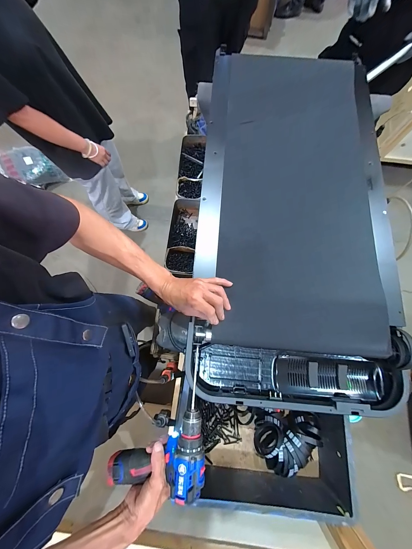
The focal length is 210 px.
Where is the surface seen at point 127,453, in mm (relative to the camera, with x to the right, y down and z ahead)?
(-165, 377, 451)

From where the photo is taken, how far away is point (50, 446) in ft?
0.754

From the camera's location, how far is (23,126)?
0.646m

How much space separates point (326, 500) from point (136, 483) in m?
0.515

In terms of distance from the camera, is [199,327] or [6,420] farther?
[199,327]

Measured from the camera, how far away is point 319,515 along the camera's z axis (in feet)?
1.677

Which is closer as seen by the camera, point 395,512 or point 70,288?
point 70,288

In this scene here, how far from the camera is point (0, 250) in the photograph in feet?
0.663

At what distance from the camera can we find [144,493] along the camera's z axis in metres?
0.388

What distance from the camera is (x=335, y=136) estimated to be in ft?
1.961

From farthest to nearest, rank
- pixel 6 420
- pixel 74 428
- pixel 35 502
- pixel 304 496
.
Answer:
pixel 304 496 → pixel 74 428 → pixel 35 502 → pixel 6 420

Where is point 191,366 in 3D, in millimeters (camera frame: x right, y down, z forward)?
(-32, 200, 463)

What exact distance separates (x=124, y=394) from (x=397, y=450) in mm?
1642

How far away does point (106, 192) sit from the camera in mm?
1109

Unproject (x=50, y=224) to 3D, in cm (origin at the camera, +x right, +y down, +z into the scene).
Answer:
(-19.8, -6.5, 27.0)

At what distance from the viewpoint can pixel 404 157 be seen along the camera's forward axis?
1.439 meters

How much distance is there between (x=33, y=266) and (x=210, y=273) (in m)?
0.363

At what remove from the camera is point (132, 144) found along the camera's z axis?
1.606 m

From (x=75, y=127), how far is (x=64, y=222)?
0.694 meters

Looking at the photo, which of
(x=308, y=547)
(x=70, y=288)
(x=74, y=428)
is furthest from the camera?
(x=308, y=547)

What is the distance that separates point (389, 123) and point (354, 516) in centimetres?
199.8

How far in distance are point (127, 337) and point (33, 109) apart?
741 mm
